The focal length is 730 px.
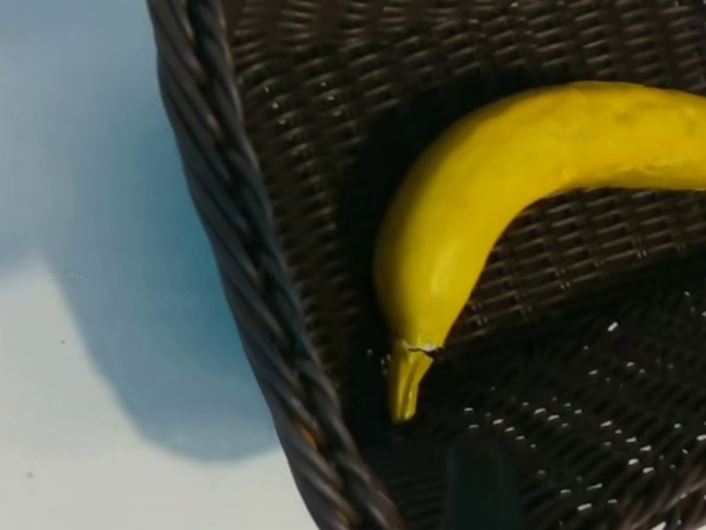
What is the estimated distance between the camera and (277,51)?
7.60 inches

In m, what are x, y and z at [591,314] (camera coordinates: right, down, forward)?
(0.073, 0.015, 0.227)

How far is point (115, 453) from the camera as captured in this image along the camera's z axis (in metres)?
0.187

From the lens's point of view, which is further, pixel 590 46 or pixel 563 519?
pixel 590 46

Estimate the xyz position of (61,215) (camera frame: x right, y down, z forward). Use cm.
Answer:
(-7.1, -1.2, 18.2)

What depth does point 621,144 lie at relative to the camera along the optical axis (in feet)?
0.685

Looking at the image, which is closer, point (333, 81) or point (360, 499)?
point (360, 499)

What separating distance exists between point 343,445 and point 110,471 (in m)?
0.079

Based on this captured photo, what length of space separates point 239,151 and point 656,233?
160 mm

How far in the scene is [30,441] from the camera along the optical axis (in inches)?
7.04

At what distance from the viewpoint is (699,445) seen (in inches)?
6.92

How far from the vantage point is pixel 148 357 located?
0.191 m

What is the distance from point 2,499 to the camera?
176mm

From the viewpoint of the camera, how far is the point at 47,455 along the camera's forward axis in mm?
180

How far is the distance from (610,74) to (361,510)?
0.163 m

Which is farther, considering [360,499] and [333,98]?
[333,98]

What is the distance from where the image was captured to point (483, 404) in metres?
0.203

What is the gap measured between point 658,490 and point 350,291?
9.0 cm

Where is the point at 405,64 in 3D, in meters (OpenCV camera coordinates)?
(0.015, -0.057, 0.208)

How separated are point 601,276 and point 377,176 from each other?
0.079 m

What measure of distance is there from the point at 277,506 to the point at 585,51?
0.164m
